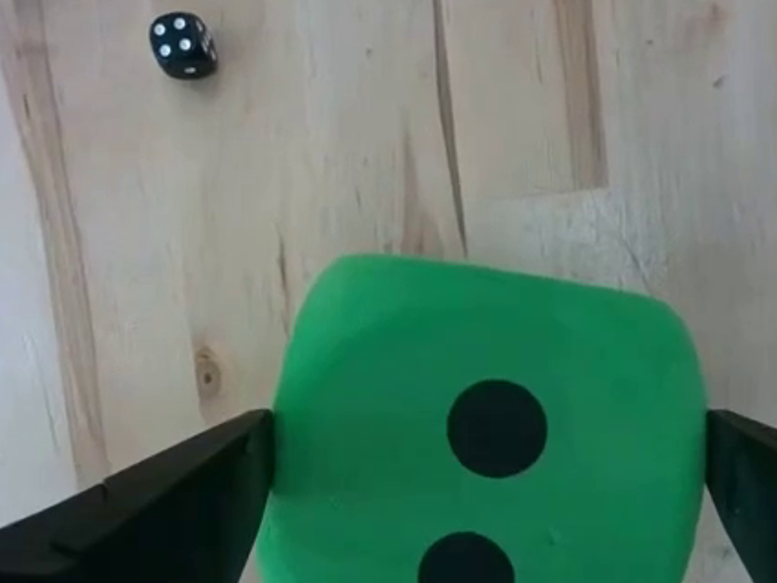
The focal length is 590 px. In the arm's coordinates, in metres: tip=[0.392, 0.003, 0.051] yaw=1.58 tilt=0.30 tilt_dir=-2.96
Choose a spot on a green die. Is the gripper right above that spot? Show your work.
Green die: at (481, 512)
Spot straight below the gripper: (491, 431)
Offset right in the image: about -0.002 m
Offset up in the image: about -0.012 m
Image right, in the arm's axes = (cos(yaw), sin(yaw)) = (cos(1.58), sin(1.58)) = (-0.009, 1.000)
Image up, in the arm's axes = (-sin(yaw), cos(yaw)) = (-1.000, -0.009)
Move = offset right * image right + offset up * image up = -0.002 * (-0.009, 1.000) + (-0.012) * (-1.000, -0.009) = (0.012, -0.002) m
New position = tip + move = (0.392, 0.003) + (0.012, -0.002) = (0.404, 0.001) m
Length of the move = sqrt(0.012^2 + (-0.002)^2) = 0.012 m
Lined up (within 0.02 m)? 0.012 < 0.02, so yes
